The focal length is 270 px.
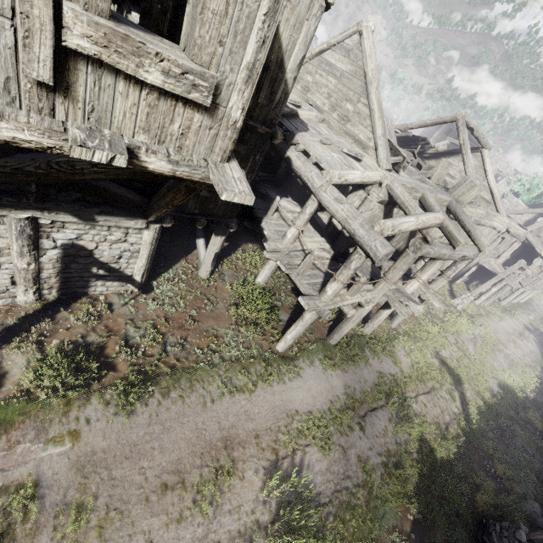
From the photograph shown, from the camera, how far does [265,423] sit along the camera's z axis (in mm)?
7168

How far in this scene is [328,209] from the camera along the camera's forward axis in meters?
7.78

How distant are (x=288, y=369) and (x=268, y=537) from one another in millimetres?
3910

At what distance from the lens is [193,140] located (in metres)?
3.44

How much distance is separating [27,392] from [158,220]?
4617 mm

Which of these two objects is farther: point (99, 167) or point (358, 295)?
point (358, 295)

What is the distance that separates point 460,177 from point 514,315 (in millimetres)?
14668

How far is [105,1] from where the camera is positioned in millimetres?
2252

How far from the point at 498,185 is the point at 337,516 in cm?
6859

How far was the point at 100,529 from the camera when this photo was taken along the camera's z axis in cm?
479

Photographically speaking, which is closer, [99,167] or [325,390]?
[99,167]

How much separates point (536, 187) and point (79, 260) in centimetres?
5671

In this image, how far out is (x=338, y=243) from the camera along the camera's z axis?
9984mm

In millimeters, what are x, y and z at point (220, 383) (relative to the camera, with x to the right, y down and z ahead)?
(-1388, 3041, 7344)

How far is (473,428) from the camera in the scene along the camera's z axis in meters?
11.1

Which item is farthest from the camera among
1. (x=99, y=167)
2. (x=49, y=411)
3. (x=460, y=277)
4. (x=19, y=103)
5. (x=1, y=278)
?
(x=460, y=277)

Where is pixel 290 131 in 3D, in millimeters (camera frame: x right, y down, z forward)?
(639, -4671, 9086)

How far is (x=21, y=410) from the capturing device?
17.7 ft

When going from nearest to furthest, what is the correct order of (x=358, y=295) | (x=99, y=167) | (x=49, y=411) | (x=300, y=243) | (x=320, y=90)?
(x=99, y=167)
(x=49, y=411)
(x=358, y=295)
(x=300, y=243)
(x=320, y=90)

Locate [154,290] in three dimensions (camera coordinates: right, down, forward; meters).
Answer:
(-3.69, 0.60, 8.59)

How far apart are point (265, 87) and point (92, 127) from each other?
396 cm

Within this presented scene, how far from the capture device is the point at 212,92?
3.04m
